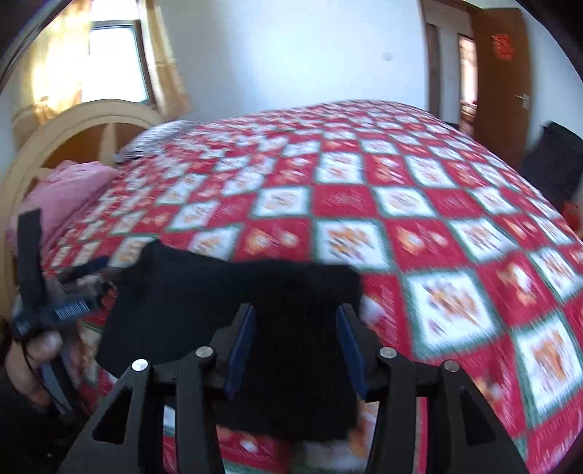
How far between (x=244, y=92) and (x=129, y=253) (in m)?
2.310

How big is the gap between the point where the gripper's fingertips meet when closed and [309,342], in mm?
55

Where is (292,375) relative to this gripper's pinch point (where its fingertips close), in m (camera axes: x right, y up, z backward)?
(-0.003, -0.060, -0.025)

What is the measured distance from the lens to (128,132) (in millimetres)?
1101

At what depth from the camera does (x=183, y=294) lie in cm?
20.9

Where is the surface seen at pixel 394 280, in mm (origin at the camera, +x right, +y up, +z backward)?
(102, -30, -211)

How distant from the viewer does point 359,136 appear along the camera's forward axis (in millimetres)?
551

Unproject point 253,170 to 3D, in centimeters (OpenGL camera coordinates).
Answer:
(-9.3, 18.4, -48.6)

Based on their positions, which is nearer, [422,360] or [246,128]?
[422,360]

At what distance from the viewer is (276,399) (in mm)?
145

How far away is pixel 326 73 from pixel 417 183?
2.114 metres

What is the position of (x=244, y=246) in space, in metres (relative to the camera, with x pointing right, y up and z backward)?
(-0.063, 0.005, -0.282)

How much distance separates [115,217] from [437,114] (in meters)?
4.525

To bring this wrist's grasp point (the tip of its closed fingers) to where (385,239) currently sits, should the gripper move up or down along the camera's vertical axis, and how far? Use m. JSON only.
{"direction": "up", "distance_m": 0.051}

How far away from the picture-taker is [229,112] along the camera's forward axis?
205.7cm

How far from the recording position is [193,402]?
49mm

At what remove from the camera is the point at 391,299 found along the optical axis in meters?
0.196

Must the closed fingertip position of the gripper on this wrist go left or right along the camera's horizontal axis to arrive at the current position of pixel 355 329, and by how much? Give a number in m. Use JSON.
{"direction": "right", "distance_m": 0.025}

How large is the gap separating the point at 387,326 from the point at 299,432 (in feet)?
0.381

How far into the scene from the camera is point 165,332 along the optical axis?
18.7 cm

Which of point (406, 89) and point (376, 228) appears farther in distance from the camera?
point (406, 89)

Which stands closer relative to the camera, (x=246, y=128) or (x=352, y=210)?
(x=352, y=210)

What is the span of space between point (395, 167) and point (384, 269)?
290 mm

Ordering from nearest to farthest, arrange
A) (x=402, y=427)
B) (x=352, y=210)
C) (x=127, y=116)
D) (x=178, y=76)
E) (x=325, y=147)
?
(x=402, y=427) → (x=352, y=210) → (x=325, y=147) → (x=127, y=116) → (x=178, y=76)

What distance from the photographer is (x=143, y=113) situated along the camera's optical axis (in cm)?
118.9

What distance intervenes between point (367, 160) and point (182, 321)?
0.446 meters

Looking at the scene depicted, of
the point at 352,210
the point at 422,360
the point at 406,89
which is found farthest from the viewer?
the point at 406,89
